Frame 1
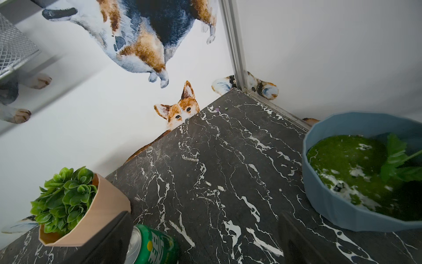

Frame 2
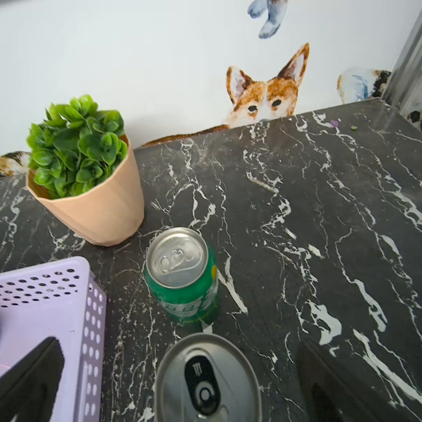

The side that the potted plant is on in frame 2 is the left.
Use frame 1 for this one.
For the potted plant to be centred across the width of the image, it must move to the right.
